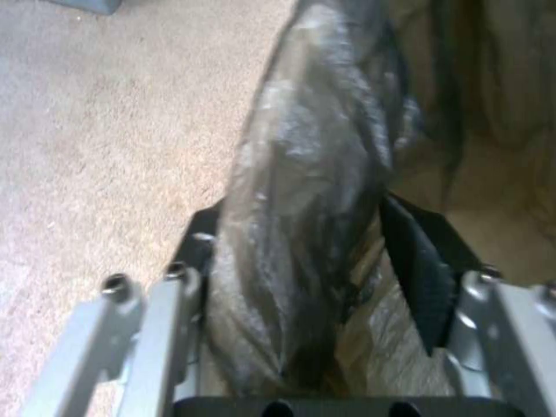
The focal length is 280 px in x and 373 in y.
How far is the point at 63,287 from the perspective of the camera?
326 millimetres

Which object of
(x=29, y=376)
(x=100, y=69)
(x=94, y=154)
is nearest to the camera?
(x=29, y=376)

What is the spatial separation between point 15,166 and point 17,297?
0.482ft

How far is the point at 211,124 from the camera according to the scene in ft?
1.279

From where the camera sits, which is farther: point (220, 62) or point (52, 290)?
point (220, 62)

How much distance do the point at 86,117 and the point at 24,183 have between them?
10.0 cm

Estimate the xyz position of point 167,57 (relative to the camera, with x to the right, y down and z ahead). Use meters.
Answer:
(-0.171, -0.181, 0.437)

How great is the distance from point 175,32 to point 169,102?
0.361 ft

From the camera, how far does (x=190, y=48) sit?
1.442ft

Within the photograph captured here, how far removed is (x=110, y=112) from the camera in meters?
0.407

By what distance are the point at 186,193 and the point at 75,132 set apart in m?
0.188

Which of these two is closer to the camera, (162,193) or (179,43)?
(162,193)

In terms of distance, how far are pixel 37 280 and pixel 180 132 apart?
21.0cm

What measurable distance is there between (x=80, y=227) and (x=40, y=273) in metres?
0.055

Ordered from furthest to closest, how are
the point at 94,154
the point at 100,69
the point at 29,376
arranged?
the point at 100,69 → the point at 94,154 → the point at 29,376

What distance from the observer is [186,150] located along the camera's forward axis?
0.378 metres

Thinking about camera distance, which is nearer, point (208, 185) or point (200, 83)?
point (208, 185)

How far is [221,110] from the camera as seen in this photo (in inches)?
15.62

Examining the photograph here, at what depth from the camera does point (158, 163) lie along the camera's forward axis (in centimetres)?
37.3

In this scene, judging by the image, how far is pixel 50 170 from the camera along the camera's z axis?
380 mm

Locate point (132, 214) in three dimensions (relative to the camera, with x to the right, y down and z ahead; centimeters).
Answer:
(-18.0, -0.1, 35.1)

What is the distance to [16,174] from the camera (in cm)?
38.1

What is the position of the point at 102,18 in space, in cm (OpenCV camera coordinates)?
(-29.7, -24.8, 47.8)
